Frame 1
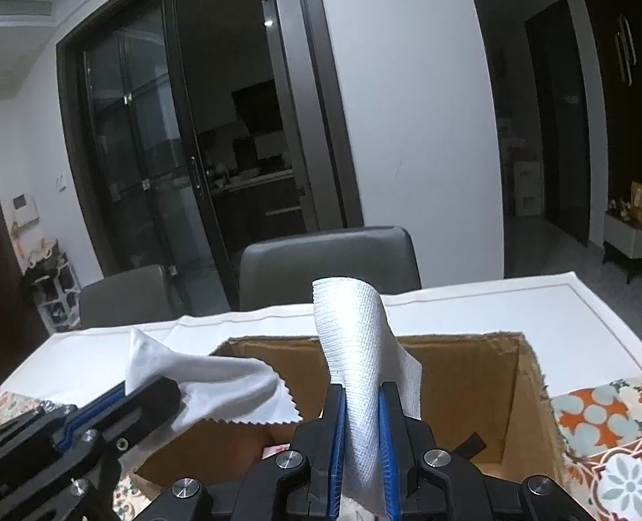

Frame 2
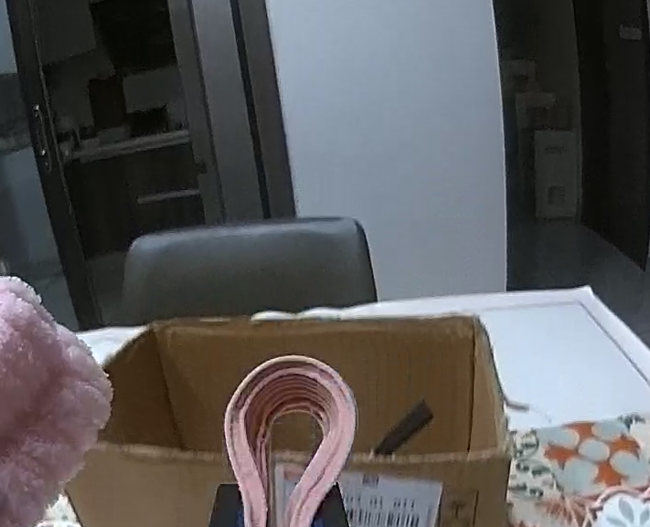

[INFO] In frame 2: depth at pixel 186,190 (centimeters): 346.5
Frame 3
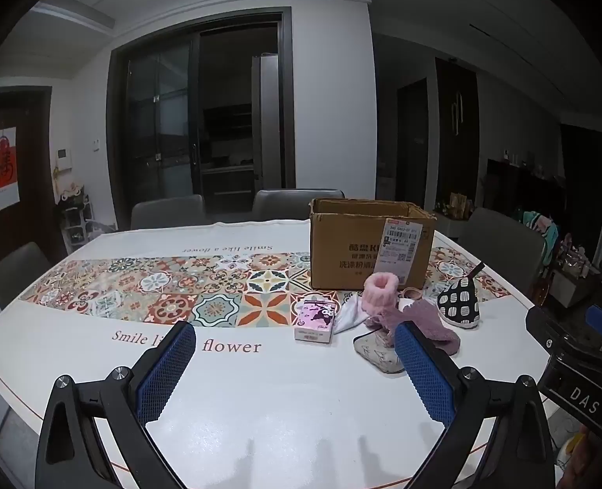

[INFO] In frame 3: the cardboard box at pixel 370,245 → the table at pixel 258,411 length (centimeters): 31.8
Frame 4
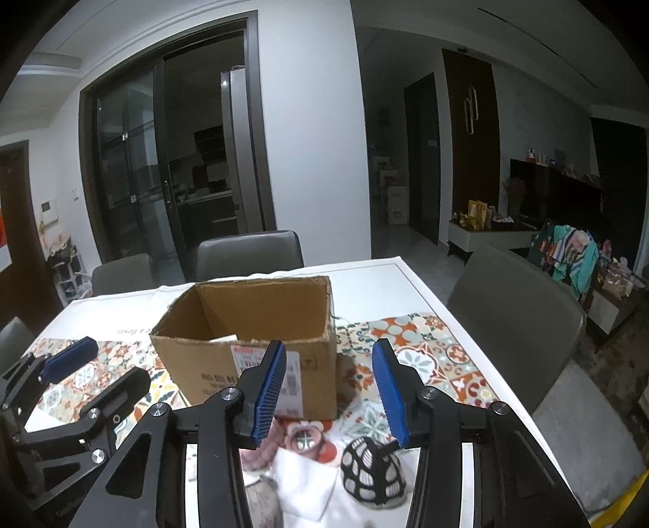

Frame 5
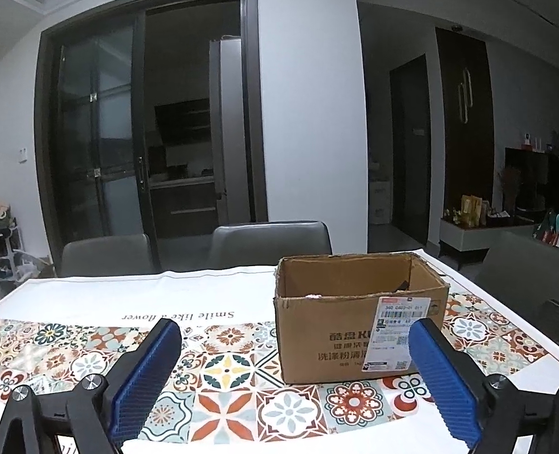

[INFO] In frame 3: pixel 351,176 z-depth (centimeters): 164.4
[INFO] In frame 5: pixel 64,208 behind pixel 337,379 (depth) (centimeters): 127.6
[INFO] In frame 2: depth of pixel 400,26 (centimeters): 136.6
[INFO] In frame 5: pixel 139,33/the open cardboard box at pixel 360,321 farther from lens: pixel 139,33
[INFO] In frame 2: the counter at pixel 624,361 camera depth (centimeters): 54.4
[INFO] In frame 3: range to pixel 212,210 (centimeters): 356.4
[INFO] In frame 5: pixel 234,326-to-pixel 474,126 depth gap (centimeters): 171.4
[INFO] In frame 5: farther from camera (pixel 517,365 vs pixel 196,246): pixel 196,246
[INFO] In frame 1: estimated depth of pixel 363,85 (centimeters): 119.0
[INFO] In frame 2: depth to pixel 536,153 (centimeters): 334.5
